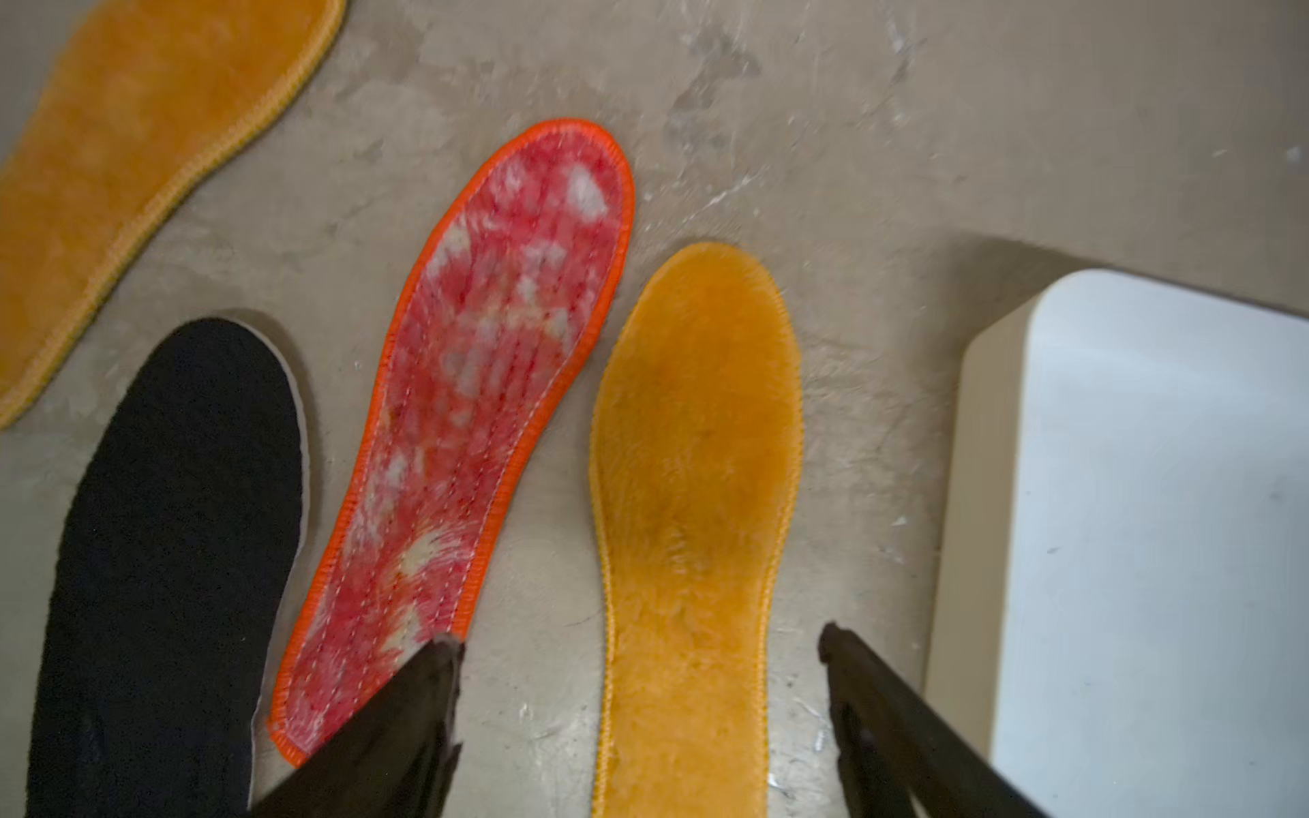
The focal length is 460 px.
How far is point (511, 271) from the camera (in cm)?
17.8
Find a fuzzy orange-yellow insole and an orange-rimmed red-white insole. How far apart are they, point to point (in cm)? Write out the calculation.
Fuzzy orange-yellow insole: at (697, 407), depth ≈ 17.3 cm
Orange-rimmed red-white insole: at (506, 296), depth ≈ 17.7 cm
Offset in the image plane ≈ 8.3 cm
Depth offset = 17.7 − 17.3 = 0.4 cm
Straight-line distance = √(offset in the image plane² + depth offset²) = √(8.3² + 0.4²) = 8.3 cm
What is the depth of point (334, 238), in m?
0.183
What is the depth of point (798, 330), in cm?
18.8
